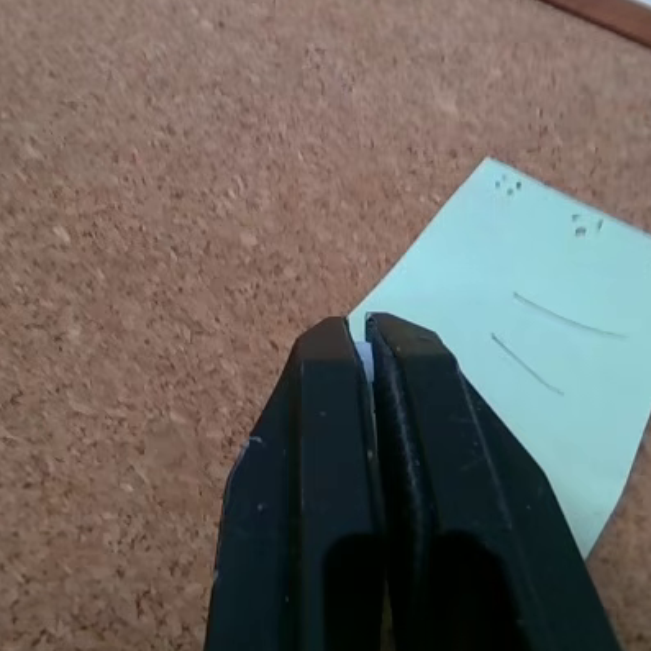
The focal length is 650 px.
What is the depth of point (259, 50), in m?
0.165
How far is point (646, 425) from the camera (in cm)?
10.8
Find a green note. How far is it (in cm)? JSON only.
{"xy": [563, 348], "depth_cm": 11.7}
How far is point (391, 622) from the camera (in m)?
0.068
